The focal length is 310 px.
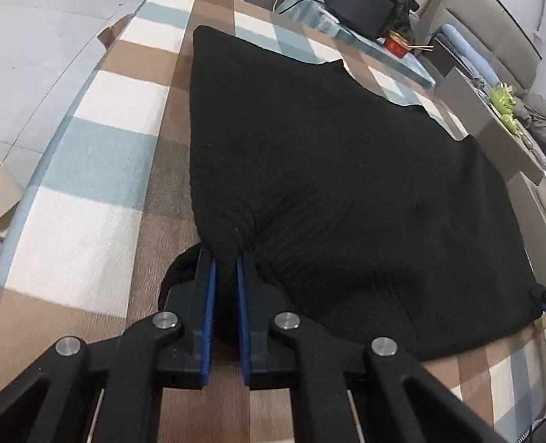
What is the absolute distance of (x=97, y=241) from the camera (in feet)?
0.467

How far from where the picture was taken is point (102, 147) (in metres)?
0.172

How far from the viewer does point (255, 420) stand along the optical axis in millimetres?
133

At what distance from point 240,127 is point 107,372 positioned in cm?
19.7

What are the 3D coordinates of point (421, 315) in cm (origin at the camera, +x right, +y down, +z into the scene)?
(11.6, 7.4, 21.5)

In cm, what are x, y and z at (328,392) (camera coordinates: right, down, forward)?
(1.4, 3.8, 6.2)

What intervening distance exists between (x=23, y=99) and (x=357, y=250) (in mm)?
1126

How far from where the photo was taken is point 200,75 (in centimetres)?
24.4

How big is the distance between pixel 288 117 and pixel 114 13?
1633mm

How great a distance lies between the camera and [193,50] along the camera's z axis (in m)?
0.266

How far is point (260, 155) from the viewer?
22.0cm

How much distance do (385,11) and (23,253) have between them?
57.50 inches

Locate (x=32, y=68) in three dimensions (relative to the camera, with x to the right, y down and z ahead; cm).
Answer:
(-91.0, -56.4, 82.6)

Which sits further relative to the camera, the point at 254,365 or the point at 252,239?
the point at 252,239

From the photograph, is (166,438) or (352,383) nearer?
(352,383)

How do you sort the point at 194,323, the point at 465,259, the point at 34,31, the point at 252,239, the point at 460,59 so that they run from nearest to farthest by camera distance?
the point at 194,323, the point at 252,239, the point at 465,259, the point at 34,31, the point at 460,59

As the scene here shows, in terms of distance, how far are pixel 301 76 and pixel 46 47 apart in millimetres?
1261

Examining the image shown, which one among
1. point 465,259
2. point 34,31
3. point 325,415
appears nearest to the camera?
point 325,415

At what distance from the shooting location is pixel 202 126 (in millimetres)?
206

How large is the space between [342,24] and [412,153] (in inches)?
42.54

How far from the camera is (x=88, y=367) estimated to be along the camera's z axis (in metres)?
0.063

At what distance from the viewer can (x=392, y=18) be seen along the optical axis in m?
1.121
